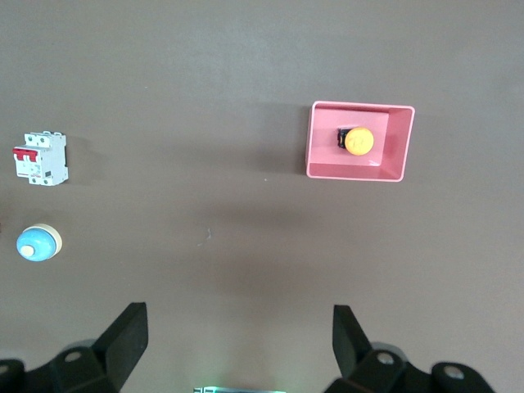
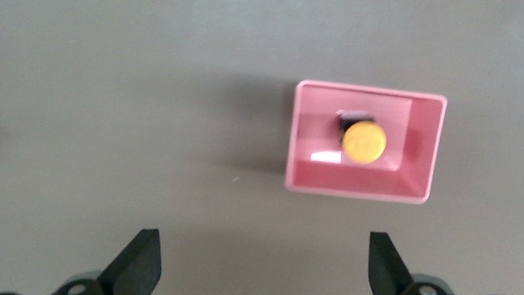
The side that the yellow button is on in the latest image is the right.
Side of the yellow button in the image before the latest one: right.
